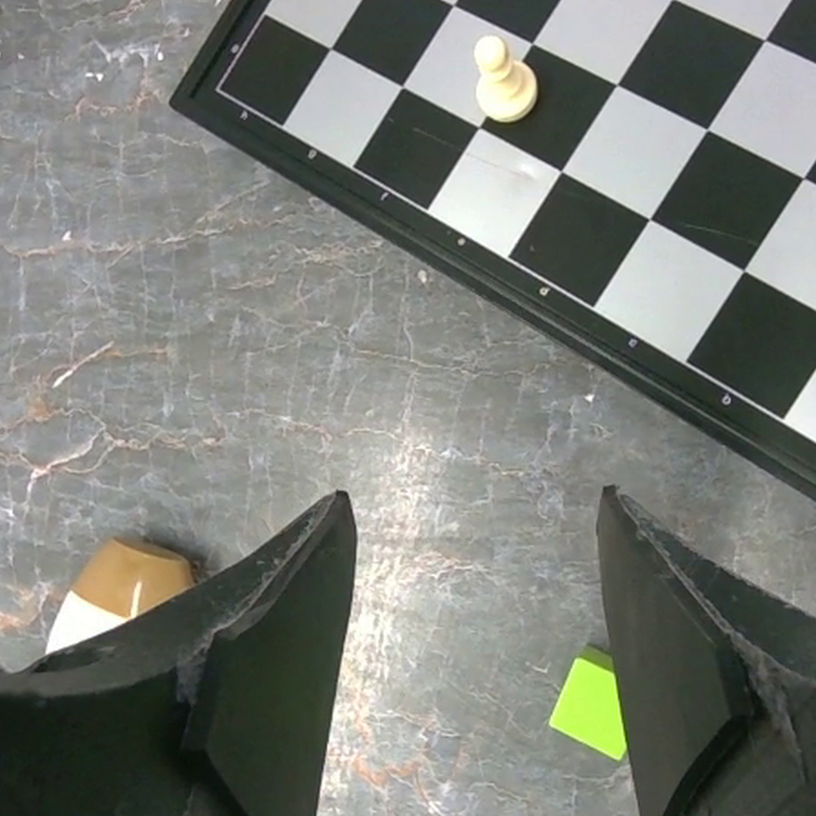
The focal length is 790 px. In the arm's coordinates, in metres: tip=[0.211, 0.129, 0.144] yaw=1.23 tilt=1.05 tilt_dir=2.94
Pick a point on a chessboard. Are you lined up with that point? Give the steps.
Chessboard: pixel (806, 197)
Where the gripper would land if lowered straight down: (571, 521)
Error right in the picture ≈ 0.081 m
Error up in the picture ≈ 0.103 m
Picture right, in the arm's axes = (cos(yaw), sin(yaw)) = (cos(1.23), sin(1.23)) = (0.334, 0.942)
Picture up, in the arm's axes = (-sin(yaw), cos(yaw)) = (-0.942, 0.334)
Move = error right × picture right + error up × picture up = 0.081 × (0.334, 0.942) + 0.103 × (-0.942, 0.334) = (-0.070, 0.111) m
Goal = tip + move = (0.211, 0.129) + (-0.070, 0.111) = (0.141, 0.240) m
Distance to move = √((-0.070)² + 0.111²) = 0.131 m
Lined up (within 0.02 m)? 0.131 ≥ 0.02, so no
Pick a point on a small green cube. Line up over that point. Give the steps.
Small green cube: pixel (586, 715)
Where the gripper would land if lowered straight down: (571, 521)
Error right in the picture ≈ 0.007 m
Error up in the picture ≈ -0.061 m
Picture right, in the arm's axes = (cos(yaw), sin(yaw)) = (cos(1.23), sin(1.23)) = (0.334, 0.942)
Picture up, in the arm's axes = (-sin(yaw), cos(yaw)) = (-0.942, 0.334)
Move = error right × picture right + error up × picture up = 0.007 × (0.334, 0.942) + (-0.061) × (-0.942, 0.334) = (0.060, -0.014) m
Goal = tip + move = (0.211, 0.129) + (0.060, -0.014) = (0.271, 0.115) m
Distance to move = √(0.060² + (-0.014)²) = 0.062 m
Already lined up (within 0.02 m)? 0.062 ≥ 0.02, so no
